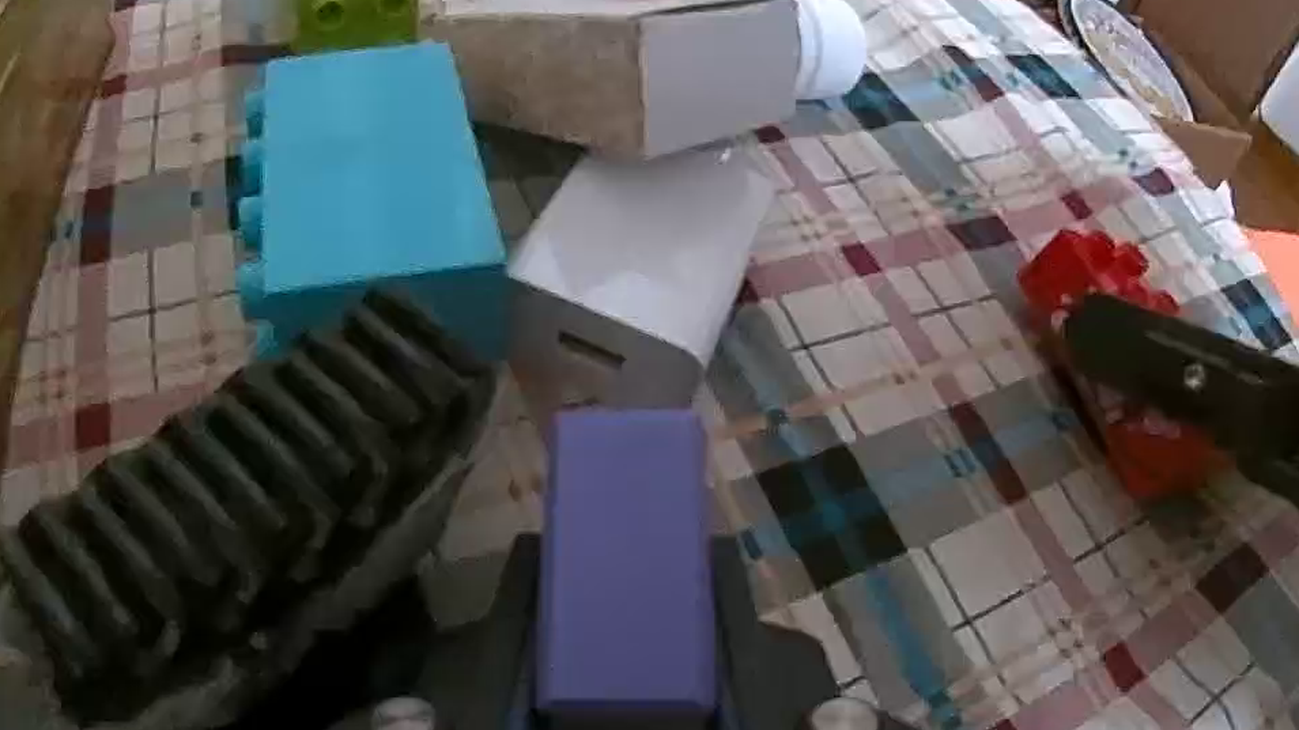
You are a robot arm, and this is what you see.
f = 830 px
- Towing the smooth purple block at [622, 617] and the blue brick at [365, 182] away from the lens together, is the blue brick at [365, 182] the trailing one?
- no
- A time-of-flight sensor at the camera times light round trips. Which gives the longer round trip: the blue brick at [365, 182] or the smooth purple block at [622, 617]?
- the blue brick
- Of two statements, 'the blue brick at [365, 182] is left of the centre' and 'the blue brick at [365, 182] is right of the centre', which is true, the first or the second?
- the first
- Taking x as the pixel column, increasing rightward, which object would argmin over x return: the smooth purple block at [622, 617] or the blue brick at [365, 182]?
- the blue brick
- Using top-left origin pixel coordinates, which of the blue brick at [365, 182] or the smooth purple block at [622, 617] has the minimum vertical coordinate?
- the blue brick
